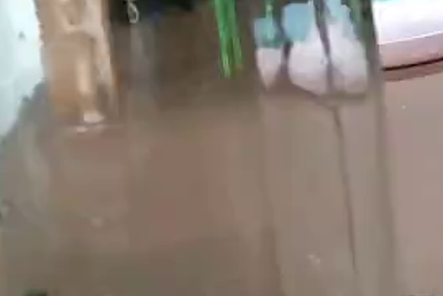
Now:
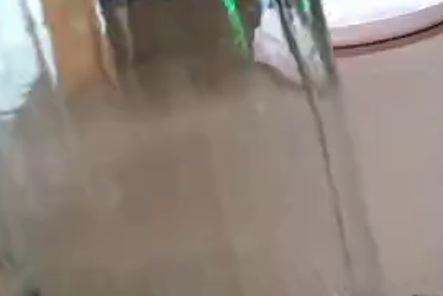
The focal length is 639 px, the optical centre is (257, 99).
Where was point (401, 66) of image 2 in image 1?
out of view
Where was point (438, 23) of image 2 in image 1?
out of view
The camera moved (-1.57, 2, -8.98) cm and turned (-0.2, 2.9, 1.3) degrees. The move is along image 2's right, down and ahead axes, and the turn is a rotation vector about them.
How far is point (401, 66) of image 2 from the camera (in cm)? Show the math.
Match in image 1: out of view, so can't triangulate
Estimated depth ≈ 47.2 cm
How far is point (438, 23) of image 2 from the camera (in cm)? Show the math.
Match in image 1: out of view, so can't triangulate
Estimated depth ≈ 56.4 cm
